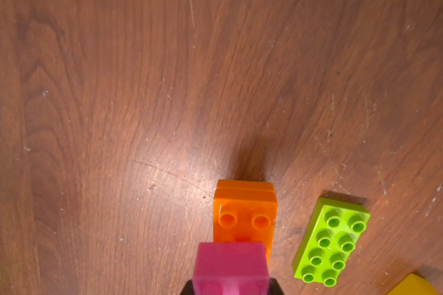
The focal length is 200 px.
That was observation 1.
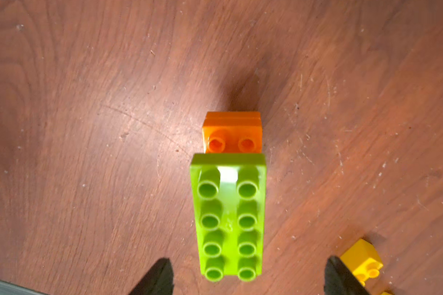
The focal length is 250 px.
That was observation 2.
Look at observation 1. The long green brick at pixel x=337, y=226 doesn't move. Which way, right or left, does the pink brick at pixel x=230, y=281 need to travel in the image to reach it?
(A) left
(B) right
B
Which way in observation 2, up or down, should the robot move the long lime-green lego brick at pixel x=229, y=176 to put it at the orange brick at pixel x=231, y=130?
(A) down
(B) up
B
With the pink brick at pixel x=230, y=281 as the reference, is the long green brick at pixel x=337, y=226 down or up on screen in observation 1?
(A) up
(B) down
A
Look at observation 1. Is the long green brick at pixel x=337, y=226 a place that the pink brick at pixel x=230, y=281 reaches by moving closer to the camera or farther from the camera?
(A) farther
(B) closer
A
